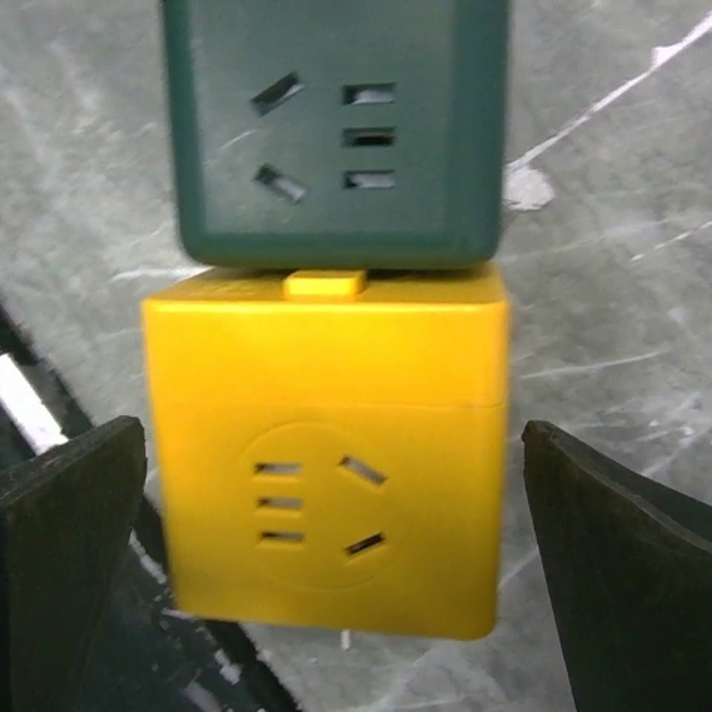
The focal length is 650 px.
**Question:** Let's figure out how wide the yellow cube adapter located at (328, 371) is.
**Answer:** About 60 mm.

**Question:** Distance from the yellow cube adapter located at (328, 371) to the dark green cube adapter located at (337, 95)?
**Answer:** My estimate is 43 mm.

